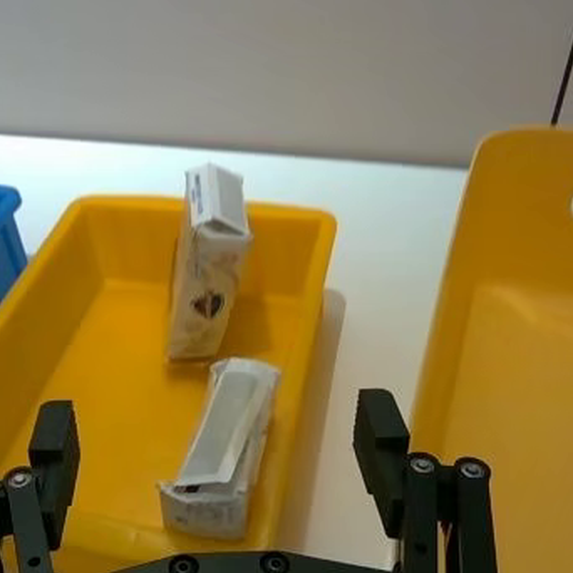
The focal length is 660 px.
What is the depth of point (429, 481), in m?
0.152
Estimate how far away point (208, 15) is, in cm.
53.9
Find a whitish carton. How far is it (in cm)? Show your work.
Pixel: (221, 444)
Edges: (196, 535), (239, 357)
Size in pixels = sqrt((239 - 196)^2 + (535 - 357)^2) = 183 px
Physical size: about 7.4 cm
Distance = focal length * physical size / size in pixels = 660 * 7.4 / 183 = 26.7 cm
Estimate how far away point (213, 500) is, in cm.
23.7
